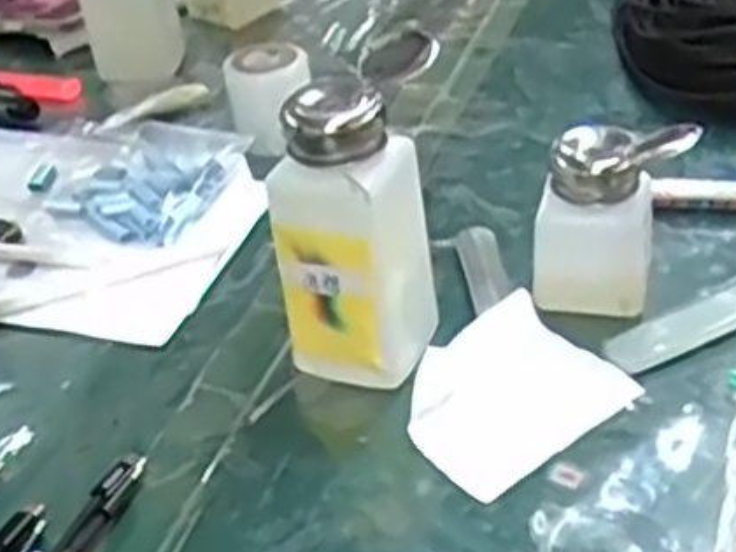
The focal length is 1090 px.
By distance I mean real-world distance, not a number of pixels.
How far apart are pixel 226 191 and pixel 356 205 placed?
0.699ft

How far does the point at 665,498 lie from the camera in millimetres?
408

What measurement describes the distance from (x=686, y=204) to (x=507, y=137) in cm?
13.4

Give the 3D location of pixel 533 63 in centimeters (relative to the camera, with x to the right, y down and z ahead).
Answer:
(11.1, -14.1, 73.6)

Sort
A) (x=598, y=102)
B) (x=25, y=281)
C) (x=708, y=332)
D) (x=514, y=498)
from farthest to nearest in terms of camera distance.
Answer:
(x=598, y=102) > (x=25, y=281) > (x=708, y=332) > (x=514, y=498)

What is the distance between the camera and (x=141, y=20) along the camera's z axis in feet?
2.510

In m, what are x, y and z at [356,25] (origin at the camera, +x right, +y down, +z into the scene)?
(-0.007, -0.182, 0.822)

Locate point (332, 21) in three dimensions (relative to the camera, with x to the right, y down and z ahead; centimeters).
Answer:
(-2.5, -18.6, 82.8)

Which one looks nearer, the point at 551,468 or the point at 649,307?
the point at 551,468

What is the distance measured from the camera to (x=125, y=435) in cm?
48.2

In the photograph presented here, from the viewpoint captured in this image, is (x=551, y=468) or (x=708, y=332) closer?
(x=551, y=468)

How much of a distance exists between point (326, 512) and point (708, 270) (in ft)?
0.762

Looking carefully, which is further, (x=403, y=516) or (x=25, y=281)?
(x=25, y=281)

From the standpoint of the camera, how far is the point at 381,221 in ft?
1.436

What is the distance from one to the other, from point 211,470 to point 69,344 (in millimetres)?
128

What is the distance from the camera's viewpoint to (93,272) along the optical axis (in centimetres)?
58.0

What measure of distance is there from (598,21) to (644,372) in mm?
405

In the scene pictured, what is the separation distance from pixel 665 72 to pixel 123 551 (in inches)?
17.32

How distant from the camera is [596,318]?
50.1cm

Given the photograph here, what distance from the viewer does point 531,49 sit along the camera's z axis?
2.473ft

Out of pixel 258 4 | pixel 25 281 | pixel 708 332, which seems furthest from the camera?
pixel 258 4

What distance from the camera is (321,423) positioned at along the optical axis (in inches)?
18.59

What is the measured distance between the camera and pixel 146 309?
1.813 feet
